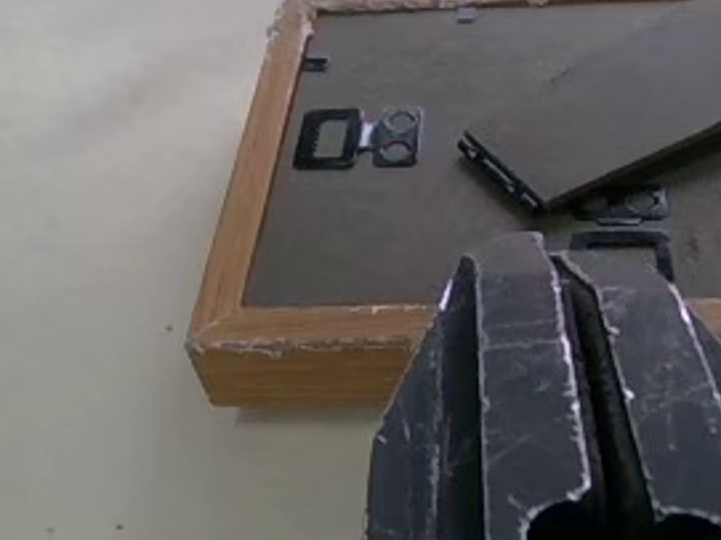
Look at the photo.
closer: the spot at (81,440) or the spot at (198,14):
The spot at (81,440).
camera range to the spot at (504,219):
0.208 m.
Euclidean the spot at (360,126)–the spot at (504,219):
0.044 m.
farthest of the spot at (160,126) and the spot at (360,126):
The spot at (160,126).
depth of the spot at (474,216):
0.210 m.
